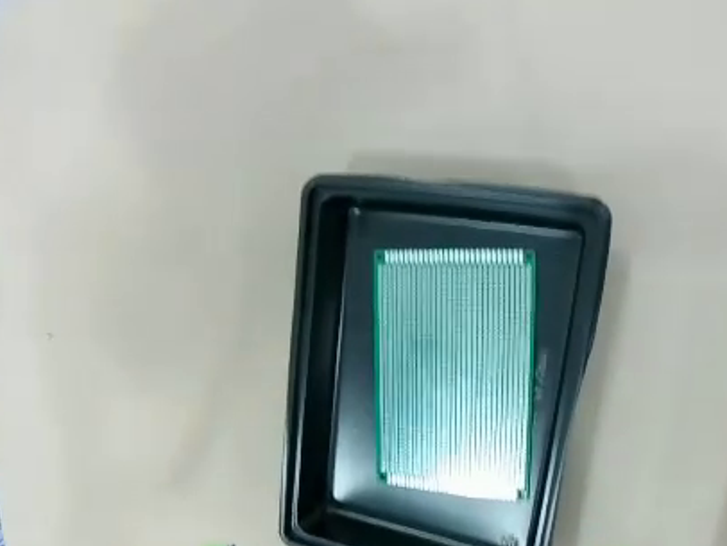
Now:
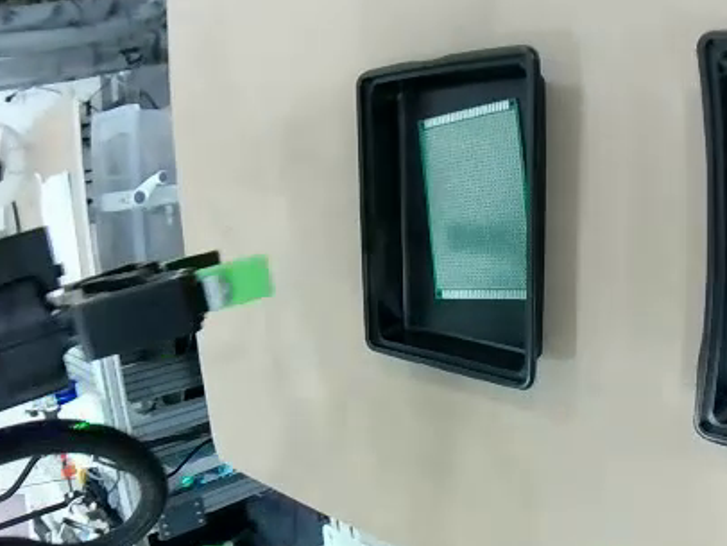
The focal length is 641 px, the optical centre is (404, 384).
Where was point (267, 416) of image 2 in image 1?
out of view
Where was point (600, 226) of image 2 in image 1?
[631, 423]
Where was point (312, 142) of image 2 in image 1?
[193, 241]
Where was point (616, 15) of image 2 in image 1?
[694, 171]
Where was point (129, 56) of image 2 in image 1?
out of view
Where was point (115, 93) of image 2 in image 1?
out of view
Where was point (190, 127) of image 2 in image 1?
[3, 186]
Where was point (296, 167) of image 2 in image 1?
[163, 271]
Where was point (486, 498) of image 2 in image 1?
out of view
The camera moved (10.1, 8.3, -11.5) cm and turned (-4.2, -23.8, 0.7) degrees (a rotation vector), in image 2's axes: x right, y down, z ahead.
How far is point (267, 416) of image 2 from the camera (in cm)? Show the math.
Match in image 1: out of view, so can't triangulate
Depth ≈ 63.3 cm
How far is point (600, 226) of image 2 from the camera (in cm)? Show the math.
Match in image 1: (631, 423)
Lens distortion: too large to triangulate
Depth ≈ 33.0 cm
